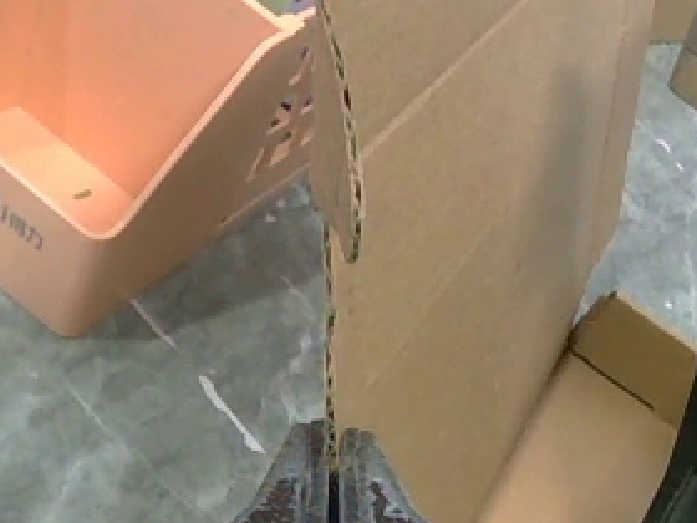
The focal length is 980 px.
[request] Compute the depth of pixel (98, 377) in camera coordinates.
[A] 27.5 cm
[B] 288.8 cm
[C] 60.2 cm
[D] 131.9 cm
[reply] A
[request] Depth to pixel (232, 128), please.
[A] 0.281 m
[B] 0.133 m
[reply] A
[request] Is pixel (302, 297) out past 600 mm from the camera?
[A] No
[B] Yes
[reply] A
